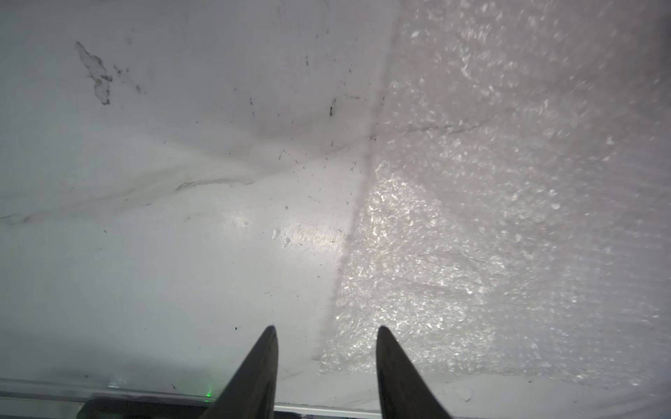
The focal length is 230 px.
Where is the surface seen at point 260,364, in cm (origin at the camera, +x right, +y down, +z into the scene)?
(-2.2, 4.6, 7.2)

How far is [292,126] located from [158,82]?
0.08 meters

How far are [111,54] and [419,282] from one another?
0.790ft

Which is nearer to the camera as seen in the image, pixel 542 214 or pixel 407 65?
pixel 407 65

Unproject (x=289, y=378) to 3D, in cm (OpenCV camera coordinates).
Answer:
(-3.9, 15.1, 22.0)

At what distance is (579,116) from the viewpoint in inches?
6.04

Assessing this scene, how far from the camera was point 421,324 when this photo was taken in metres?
0.21

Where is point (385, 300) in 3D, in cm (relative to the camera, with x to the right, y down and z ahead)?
(4.5, 7.3, 19.5)

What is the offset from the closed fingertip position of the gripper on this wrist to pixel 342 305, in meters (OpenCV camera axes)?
(0.009, 0.026, 0.099)

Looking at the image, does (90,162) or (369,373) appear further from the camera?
(369,373)

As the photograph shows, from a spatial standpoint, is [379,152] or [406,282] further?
[406,282]

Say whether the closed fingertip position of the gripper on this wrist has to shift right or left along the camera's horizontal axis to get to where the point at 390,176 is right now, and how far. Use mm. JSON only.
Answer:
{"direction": "right", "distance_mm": 39}

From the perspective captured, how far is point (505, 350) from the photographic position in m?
0.23

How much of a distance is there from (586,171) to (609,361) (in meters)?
0.22

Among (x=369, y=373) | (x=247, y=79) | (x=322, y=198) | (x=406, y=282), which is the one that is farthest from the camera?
(x=369, y=373)

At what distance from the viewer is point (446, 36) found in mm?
132

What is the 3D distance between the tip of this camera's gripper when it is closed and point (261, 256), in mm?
95

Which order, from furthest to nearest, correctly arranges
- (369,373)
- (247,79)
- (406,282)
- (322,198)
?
(369,373) → (406,282) → (322,198) → (247,79)

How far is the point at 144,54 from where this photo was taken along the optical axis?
0.13 metres

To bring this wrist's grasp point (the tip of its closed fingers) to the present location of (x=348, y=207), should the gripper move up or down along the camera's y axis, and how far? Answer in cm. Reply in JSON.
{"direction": "up", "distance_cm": 5.0}

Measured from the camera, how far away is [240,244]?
0.17m

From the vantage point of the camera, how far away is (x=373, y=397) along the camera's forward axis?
9.38 inches

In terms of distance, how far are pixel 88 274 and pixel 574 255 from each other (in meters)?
0.38

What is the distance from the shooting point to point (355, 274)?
18.4 cm

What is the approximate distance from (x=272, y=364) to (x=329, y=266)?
0.10 meters

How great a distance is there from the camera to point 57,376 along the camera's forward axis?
0.649 ft

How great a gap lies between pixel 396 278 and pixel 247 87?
0.16m
